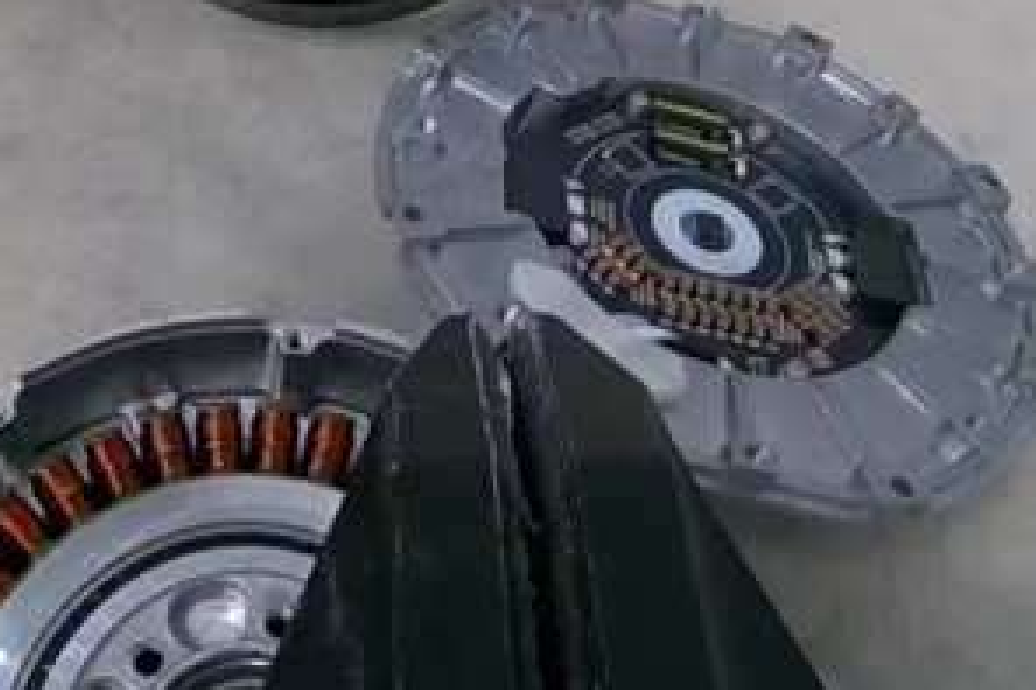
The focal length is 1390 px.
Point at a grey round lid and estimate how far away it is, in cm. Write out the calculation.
Position in the image: (680, 180)
Endpoints: (428, 42), (1031, 438)
Span in pixels = sqrt((1031 - 428)^2 + (438 - 42)^2) = 721 px
True span: about 8.2 cm
Distance from the camera = focal length * true span / span in pixels = 1390 * 8.2 / 721 = 15.8 cm
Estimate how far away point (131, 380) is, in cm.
12.3
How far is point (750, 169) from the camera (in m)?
0.18
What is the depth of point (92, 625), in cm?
11.7
